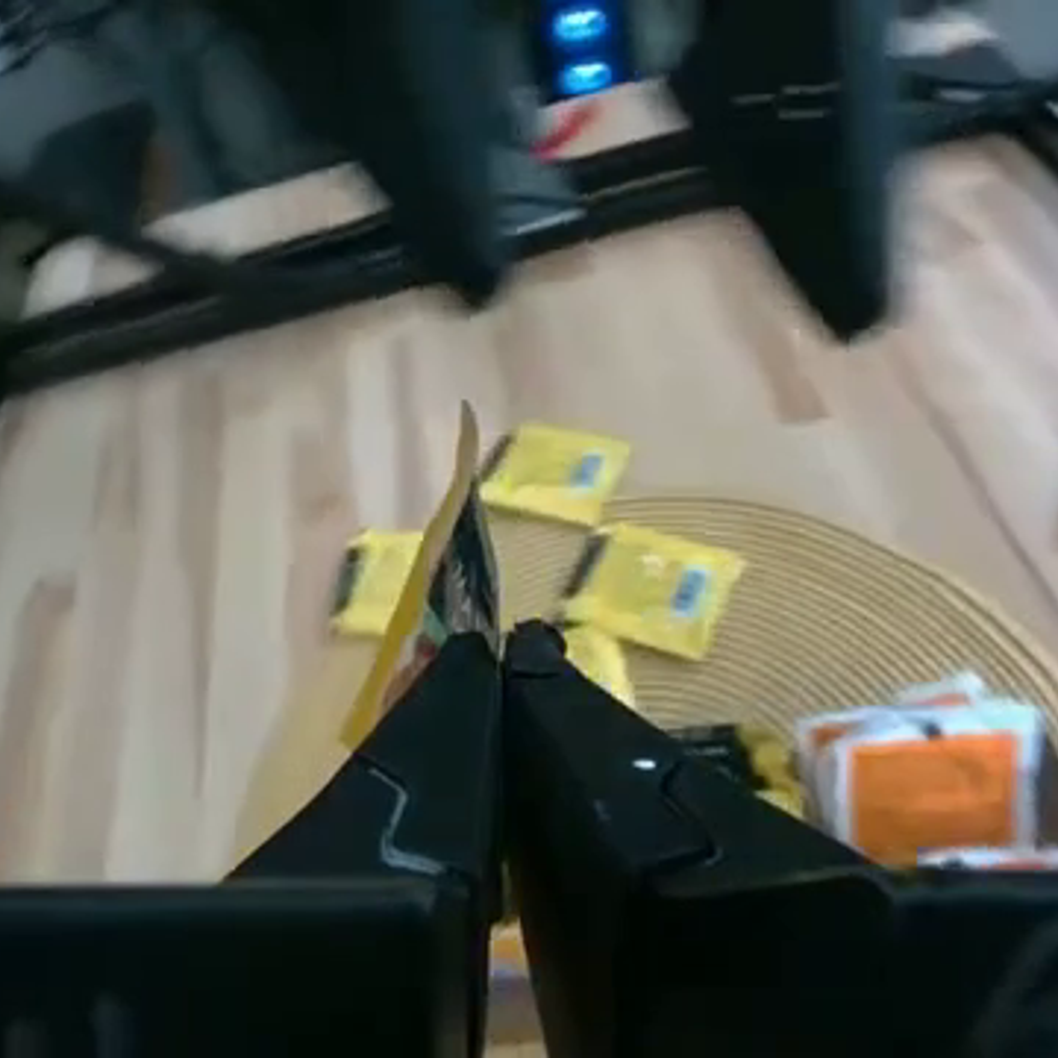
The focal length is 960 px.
- To pick up the yellow paper tea sachet at (648, 592), how wide is it across?
A. 11.1 cm
B. 7.0 cm
- B
